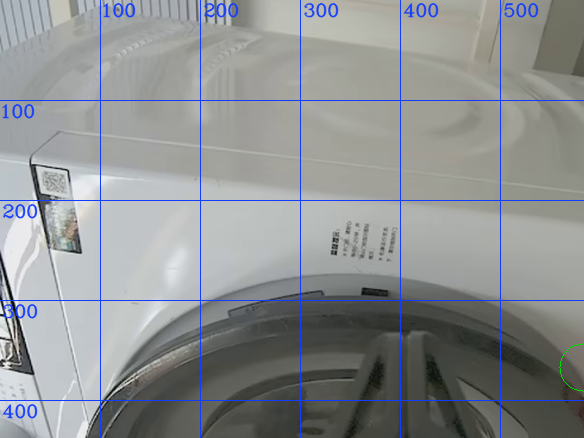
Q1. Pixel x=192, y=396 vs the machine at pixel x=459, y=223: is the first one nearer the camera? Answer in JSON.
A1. {"answer": false}

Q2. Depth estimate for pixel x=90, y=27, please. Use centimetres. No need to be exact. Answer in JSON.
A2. {"answer_cm": 70}

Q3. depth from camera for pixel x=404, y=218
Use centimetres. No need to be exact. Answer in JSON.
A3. {"answer_cm": 40}

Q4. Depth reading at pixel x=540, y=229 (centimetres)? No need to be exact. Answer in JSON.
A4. {"answer_cm": 39}

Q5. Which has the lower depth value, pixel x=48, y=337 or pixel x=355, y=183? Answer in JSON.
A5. {"answer": "pixel x=355, y=183"}

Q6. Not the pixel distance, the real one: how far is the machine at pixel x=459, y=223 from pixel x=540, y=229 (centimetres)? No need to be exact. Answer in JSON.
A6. {"answer_cm": 6}

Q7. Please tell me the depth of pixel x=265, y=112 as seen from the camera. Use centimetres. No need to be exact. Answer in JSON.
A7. {"answer_cm": 51}

